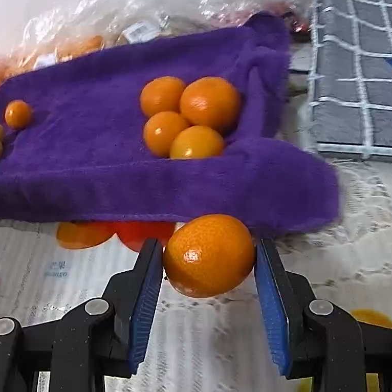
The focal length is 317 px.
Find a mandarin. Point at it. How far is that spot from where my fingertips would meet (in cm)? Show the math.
Where the fingertips would meet: pixel (209, 253), depth ≈ 12.9 cm
Mandarin: pixel (209, 255), depth ≈ 10.7 cm
Forward = object depth - fingertip depth = 10.7 - 12.9 = -2.2 cm
Right of the fingertips ≈ 0.0 cm
Down from the fingertips ≈ -0.5 cm
Straight-line distance = sqrt(forward^2 + right^2 + down^2) = sqrt((-2.2)^2 + 0.0^2 + (-0.5)^2) = 2.3 cm
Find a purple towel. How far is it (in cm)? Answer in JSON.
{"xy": [80, 146], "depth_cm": 25.1}
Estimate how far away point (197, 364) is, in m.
0.116
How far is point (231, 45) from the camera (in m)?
0.299
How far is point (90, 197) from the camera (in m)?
0.178
